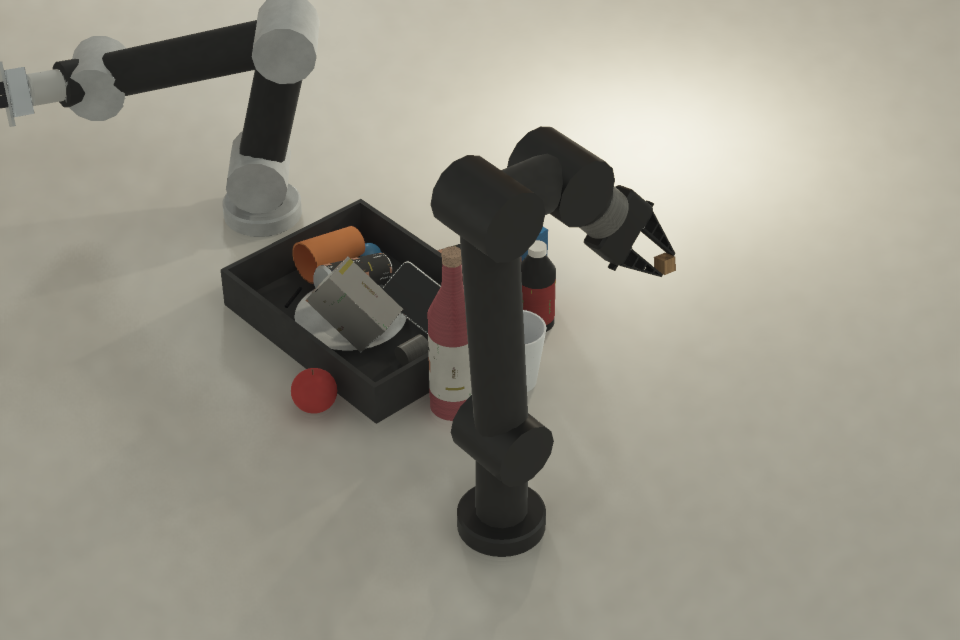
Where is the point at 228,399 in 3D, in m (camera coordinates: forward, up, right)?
(2.908, -0.126, -0.398)

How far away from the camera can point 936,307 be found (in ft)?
10.12

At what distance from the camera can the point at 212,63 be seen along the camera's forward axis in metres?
3.10

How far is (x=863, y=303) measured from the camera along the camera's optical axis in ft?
10.14

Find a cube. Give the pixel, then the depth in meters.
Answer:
(665, 263), 2.612 meters

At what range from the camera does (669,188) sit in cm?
335.2

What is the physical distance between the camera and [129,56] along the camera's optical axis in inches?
125.03

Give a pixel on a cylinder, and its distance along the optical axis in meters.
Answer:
(411,349), 2.948 meters

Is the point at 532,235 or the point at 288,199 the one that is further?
the point at 288,199

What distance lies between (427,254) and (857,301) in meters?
0.73

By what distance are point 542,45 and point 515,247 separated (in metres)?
1.52

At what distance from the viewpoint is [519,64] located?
12.091ft

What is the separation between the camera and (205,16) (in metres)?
3.83

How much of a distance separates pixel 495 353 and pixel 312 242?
0.73 metres

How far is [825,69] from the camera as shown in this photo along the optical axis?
12.037 feet

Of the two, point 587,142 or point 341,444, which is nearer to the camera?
point 341,444

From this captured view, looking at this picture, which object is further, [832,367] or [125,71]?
[125,71]

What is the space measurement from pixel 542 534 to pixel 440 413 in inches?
11.87

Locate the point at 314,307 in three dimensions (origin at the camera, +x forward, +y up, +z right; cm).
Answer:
(295.0, 2.0, -26.5)
